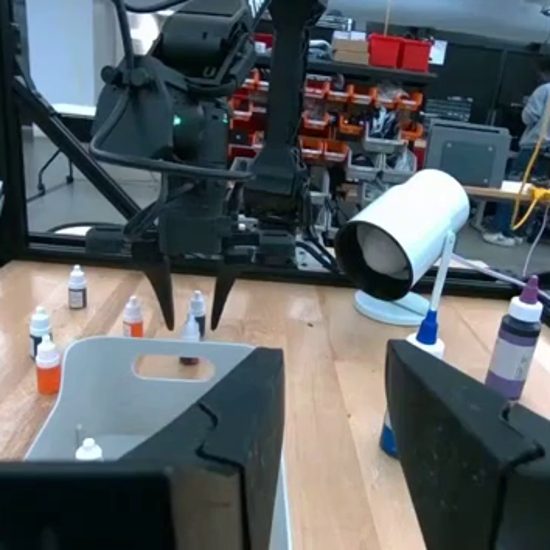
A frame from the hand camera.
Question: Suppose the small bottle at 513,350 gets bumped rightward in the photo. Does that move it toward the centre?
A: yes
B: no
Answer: B

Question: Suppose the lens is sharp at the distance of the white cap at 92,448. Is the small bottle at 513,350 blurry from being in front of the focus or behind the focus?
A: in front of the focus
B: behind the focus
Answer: B

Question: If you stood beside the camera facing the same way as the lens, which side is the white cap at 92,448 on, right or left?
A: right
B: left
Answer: B

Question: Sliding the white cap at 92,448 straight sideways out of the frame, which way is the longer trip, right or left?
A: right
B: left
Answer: A

